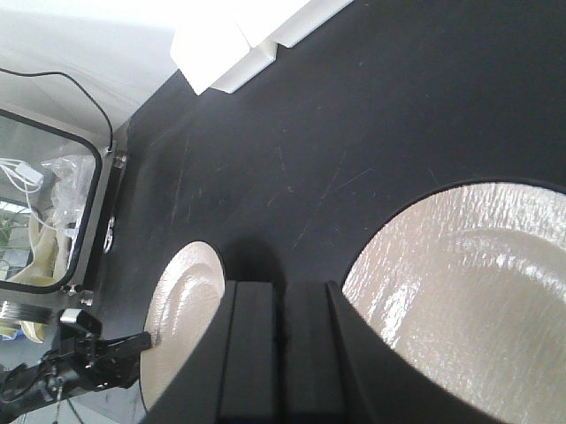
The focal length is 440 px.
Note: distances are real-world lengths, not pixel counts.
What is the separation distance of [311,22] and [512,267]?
43.2 centimetres

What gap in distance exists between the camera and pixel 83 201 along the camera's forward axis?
3.423 feet

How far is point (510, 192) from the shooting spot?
0.251 meters

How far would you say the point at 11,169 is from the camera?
39.08 inches

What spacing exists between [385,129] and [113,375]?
0.464m

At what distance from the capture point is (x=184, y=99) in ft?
3.020

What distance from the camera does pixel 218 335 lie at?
0.304ft

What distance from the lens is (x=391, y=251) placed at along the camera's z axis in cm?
31.2

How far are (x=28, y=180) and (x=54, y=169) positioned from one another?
59 mm

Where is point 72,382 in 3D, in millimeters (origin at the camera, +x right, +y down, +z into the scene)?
(-260, 229, 544)

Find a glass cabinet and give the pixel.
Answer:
[43, 204]

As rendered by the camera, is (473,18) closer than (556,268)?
No

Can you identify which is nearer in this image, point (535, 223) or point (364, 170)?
point (535, 223)

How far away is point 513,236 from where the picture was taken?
0.819 feet

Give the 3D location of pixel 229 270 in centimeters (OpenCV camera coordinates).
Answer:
(-6.9, 9.4, 56.2)

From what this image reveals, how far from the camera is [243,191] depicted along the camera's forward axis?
59.9cm

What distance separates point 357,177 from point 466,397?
22.1 cm

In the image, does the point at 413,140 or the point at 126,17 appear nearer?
the point at 413,140
